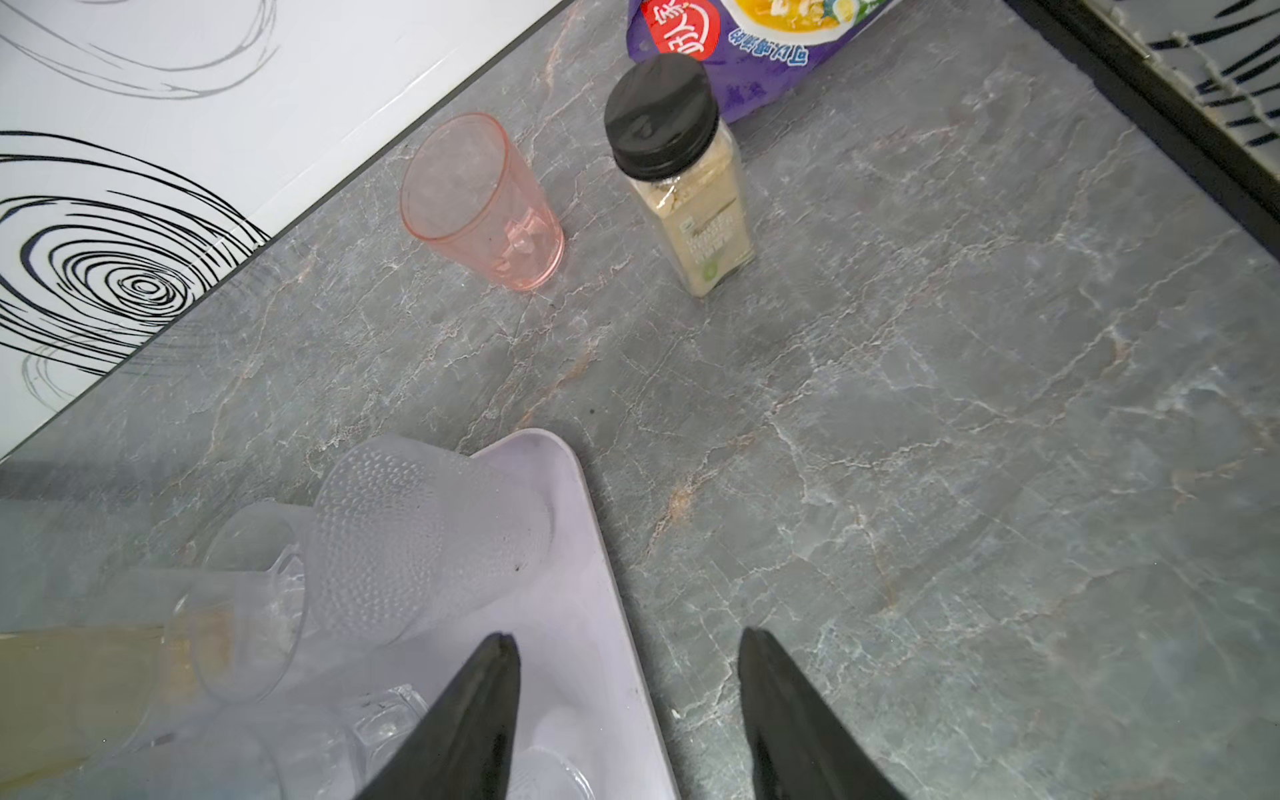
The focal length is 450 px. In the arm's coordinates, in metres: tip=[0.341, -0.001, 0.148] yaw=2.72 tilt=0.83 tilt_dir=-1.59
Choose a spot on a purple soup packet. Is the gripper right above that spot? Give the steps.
Purple soup packet: pixel (757, 43)
Going straight down, the gripper lands at: (732, 585)
Offset right in the image ≈ 0.038 m
Offset up in the image ≈ 0.284 m
Image right, in the arm's axes = (cos(yaw), sin(yaw)) = (cos(2.72), sin(2.72)) = (-0.912, 0.409)
Image up, in the arm's axes = (-sin(yaw), cos(yaw)) = (-0.409, -0.912)
Move = offset right × image right + offset up × image up = 0.038 × (-0.912, 0.409) + 0.284 × (-0.409, -0.912) = (-0.151, -0.243) m
Goal = tip + move = (0.341, -0.001) + (-0.151, -0.243) = (0.190, -0.244) m
Length of the move = √((-0.151)² + (-0.243)²) = 0.286 m
Lined up (within 0.02 m)? 0.286 ≥ 0.02, so no
